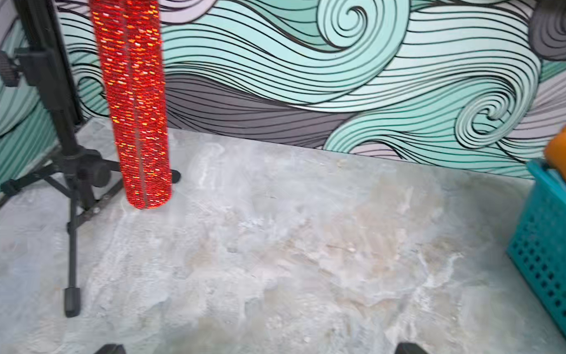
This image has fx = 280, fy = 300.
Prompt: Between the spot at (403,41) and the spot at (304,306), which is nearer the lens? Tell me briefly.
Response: The spot at (304,306), it seems.

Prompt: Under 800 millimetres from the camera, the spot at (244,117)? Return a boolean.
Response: True

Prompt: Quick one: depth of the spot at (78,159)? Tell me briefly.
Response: About 243 millimetres.

